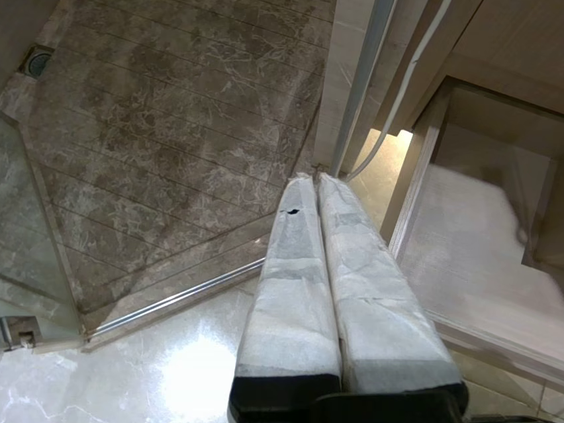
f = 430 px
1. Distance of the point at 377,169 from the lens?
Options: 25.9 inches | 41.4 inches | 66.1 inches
41.4 inches
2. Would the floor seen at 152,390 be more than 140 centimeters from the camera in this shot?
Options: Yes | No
No
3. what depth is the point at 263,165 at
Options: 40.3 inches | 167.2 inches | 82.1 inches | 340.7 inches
40.3 inches
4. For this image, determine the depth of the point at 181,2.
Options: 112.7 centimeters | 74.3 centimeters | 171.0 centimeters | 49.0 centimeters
112.7 centimeters
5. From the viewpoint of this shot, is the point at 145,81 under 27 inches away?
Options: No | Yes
No
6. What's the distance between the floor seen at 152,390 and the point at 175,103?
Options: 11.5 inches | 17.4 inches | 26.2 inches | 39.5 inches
26.2 inches
